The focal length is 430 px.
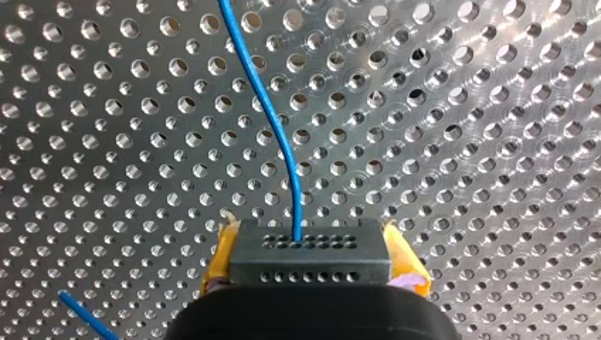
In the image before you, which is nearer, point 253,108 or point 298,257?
point 298,257

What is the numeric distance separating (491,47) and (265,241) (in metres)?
0.154

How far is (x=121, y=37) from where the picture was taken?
212mm

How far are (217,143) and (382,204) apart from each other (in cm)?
10.2

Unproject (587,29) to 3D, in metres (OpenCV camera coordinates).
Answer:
(0.131, -0.070, 0.195)

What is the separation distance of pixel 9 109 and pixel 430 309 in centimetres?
25.3

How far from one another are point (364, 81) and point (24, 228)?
238 mm

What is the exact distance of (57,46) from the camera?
21.6cm

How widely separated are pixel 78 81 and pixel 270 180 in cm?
11.4

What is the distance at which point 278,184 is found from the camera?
0.250 m

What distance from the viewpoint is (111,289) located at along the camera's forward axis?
1.002 ft

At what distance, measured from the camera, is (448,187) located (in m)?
0.243

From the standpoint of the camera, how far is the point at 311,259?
107 mm

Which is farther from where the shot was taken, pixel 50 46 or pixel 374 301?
pixel 50 46

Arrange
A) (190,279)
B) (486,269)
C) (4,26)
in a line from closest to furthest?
(4,26), (486,269), (190,279)

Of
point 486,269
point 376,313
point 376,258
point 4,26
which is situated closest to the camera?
point 376,313

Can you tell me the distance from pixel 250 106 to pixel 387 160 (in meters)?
0.081

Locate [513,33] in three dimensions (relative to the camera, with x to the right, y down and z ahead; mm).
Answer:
(98, -69, 199)

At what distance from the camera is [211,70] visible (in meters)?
0.218

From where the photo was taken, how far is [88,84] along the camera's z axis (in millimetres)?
226

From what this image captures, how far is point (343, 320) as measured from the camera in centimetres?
7.6

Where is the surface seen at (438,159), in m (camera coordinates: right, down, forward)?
(0.075, -0.012, 0.235)

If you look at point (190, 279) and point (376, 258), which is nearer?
point (376, 258)
